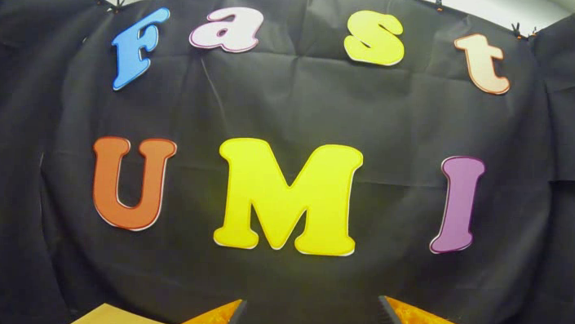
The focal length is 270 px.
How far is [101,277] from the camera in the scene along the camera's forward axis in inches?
24.52

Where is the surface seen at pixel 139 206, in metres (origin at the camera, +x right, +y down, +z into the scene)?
(-0.416, 0.128, 0.642)

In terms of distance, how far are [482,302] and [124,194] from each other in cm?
121.8

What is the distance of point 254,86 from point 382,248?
24.00 inches

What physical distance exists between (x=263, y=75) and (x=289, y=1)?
380 millimetres

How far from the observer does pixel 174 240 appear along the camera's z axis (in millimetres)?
636

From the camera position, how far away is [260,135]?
683 millimetres

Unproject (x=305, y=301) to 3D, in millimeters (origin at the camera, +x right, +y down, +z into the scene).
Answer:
(41, 426, 615)

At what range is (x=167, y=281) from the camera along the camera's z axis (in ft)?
2.04

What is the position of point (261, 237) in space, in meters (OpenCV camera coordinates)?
(-0.069, 0.216, 0.637)

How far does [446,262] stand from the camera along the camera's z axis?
0.61 meters

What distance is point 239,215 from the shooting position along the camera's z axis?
646 mm

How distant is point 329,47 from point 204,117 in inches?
17.44

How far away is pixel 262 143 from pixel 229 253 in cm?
33.7

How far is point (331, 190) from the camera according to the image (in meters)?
0.65

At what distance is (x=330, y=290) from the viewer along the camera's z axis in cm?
61.5

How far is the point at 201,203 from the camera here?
0.65 metres

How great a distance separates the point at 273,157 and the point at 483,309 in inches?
36.44
